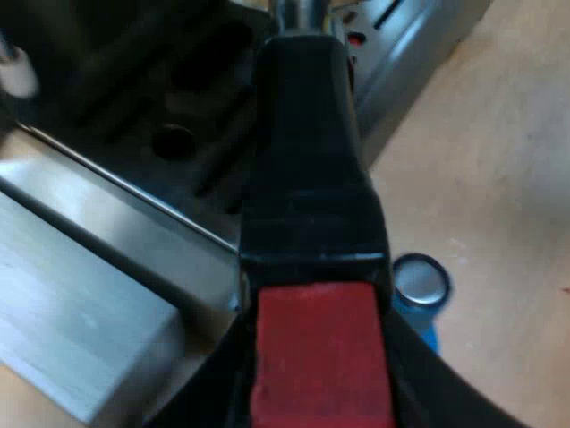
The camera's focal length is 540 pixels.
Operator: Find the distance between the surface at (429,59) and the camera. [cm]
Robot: 30.4 cm
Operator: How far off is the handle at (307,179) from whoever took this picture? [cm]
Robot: 10.5 cm
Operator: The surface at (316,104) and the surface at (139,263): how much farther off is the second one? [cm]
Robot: 9.6 cm
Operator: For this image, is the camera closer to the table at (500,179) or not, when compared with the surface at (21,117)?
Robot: no
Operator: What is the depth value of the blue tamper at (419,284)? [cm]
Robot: 20.1 cm
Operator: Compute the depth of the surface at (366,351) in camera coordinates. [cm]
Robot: 8.3 cm
